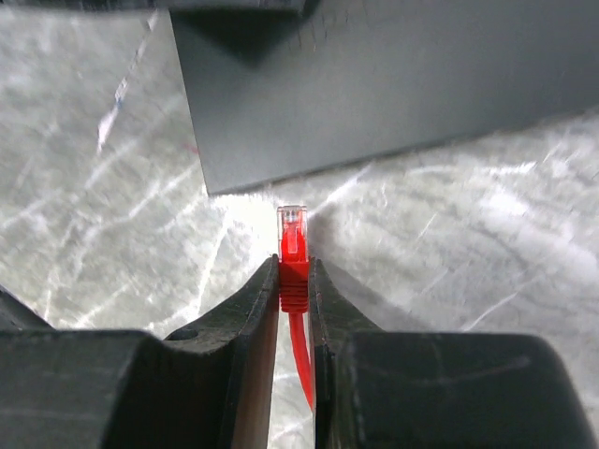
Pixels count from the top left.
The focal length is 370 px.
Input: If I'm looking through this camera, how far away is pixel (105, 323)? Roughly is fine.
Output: about 0.20 m
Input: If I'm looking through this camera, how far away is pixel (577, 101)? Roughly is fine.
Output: about 0.13 m
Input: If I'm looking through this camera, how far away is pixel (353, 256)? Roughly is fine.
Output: about 0.16 m
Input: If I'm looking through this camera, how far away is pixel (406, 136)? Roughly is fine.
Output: about 0.14 m
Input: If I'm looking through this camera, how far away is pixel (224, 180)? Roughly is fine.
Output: about 0.16 m
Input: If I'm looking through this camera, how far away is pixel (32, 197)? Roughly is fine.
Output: about 0.20 m
